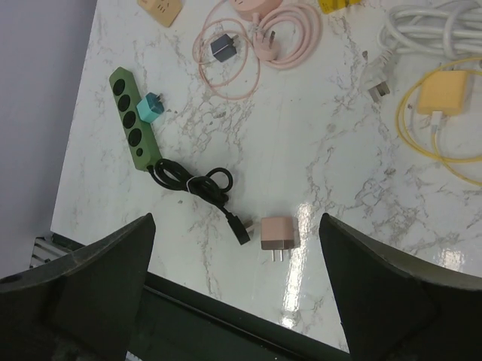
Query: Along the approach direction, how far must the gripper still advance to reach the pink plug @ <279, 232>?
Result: About 4.8 inches.
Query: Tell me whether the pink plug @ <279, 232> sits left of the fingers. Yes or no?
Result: No.
